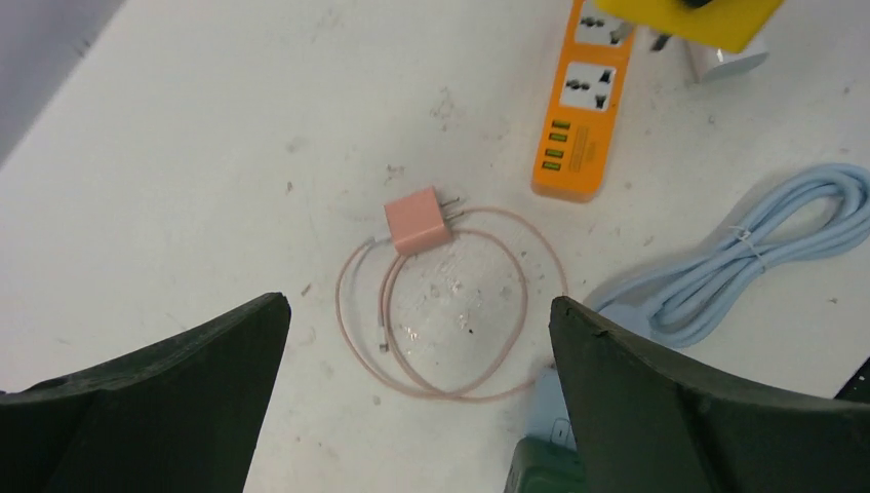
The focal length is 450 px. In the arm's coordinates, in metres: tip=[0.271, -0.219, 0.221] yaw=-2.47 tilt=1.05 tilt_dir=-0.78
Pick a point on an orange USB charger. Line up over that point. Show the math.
Orange USB charger: at (593, 61)
Where the gripper would land: (480, 312)
Gap right in the image: about 0.088 m
Gap up in the image: about 0.182 m
Image right, in the arm's axes = (cos(yaw), sin(yaw)) = (cos(-2.47), sin(-2.47)) = (-0.783, -0.622)
Image up, in the arm's axes = (-sin(yaw), cos(yaw)) = (0.622, -0.783)
Move = gap right * image right + gap up * image up = 0.088 * (-0.783, -0.622) + 0.182 * (0.622, -0.783) = (0.044, -0.197) m
New position = tip + move = (0.271, -0.219) + (0.044, -0.197) = (0.315, -0.416) m
Distance to move = sqrt(0.044^2 + (-0.197)^2) = 0.202 m
Already lined up (within 0.02 m)? 0.202 >= 0.02, so no
